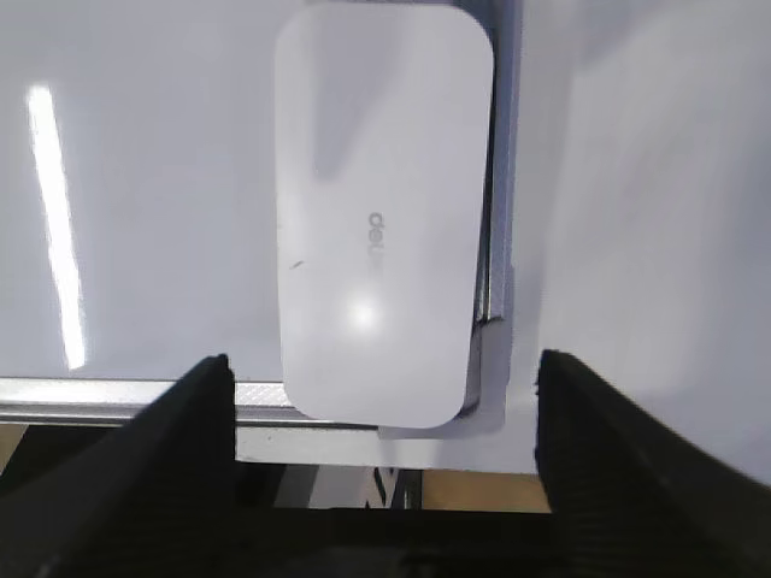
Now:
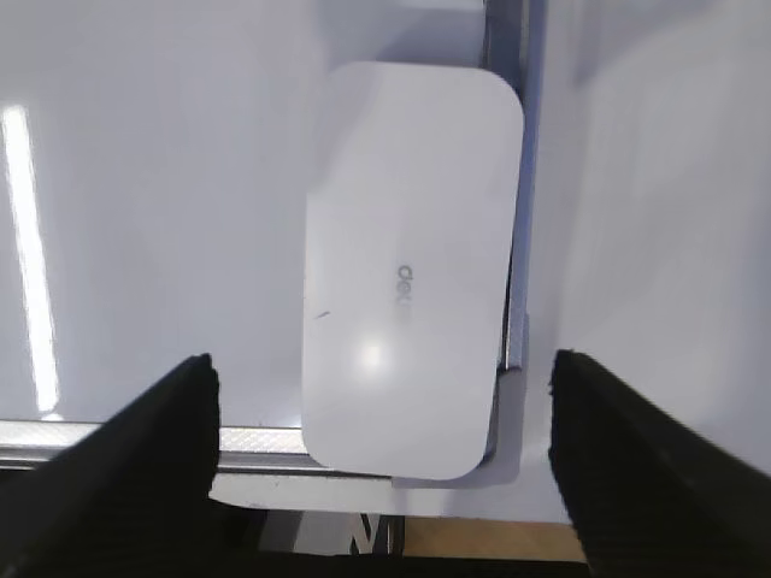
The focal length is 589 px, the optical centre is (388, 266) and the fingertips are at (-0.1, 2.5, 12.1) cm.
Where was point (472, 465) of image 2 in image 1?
[452, 415]
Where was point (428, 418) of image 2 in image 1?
[407, 368]
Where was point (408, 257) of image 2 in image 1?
[379, 204]
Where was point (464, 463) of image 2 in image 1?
[444, 411]
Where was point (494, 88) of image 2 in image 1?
[460, 23]
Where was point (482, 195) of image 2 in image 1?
[452, 140]
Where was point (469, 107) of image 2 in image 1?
[435, 45]
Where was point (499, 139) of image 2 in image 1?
[466, 77]
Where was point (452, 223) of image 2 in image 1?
[422, 169]
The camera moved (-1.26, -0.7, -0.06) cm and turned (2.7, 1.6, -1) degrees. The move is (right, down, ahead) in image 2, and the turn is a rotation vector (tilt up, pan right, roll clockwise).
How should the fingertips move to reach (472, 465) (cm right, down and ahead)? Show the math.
In image 1: (452, 415)
Lens distortion: small
Without the rotation = (452, 415) rotated by (-2.7, -1.6, 1) degrees = (433, 445)
Parallax in x = 433 − 472 = -39 px
Pixels from centre = 433 − 388 = 45 px
Depth = (focal length × move right − pixels from centre × move ahead) / parallax = (589 × (-1.26) − 45 × (-0.06)) / (-39) = (-742.14 − (-2.7)) / (-39) = -739.44 / (-39) = 19.0 cm
Right of the camera = (x − centre x) × depth / focal length = (472 − 388) × 19.0 / 589 = 2.7 cm
Down from the camera = (y − centre y) × depth / focal length = (465 − 266) × 19.0 / 589 = 6.4 cm
Offset = (right, down, depth) − fingertips = (2.7, 6.4, 19.0) − (-0.1, 2.5, 12.1) = (2.8, 3.9, 6.9) cm
Would closing now pinch that exact spot? no
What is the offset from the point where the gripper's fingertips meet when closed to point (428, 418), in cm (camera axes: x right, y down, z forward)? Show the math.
In image 1: (407, 368)
Lens distortion: small
Without the rotation = (407, 368) rotated by (-2.7, -1.6, 1) degrees = (389, 397)
Parallax in x = 389 − 428 = -39 px
Pixels from centre = 389 − 388 = 1 px
Depth = (focal length × move right − pixels from centre × move ahead) / parallax = (589 × (-1.26) − 1 × (-0.06)) / (-39) = (-742.14 − (-0.06)) / (-39) = -742.08 / (-39) = 19.0 cm
Right of the camera = (x − centre x) × depth / focal length = (428 − 388) × 19.0 / 589 = 1.3 cm
Down from the camera = (y − centre y) × depth / focal length = (418 − 266) × 19.0 / 589 = 4.9 cm
Offset = (right, down, depth) − fingertips = (1.3, 4.9, 19.0) − (-0.1, 2.5, 12.1) = (1.4, 2.4, 6.9) cm
Would closing now pinch that exact spot? no
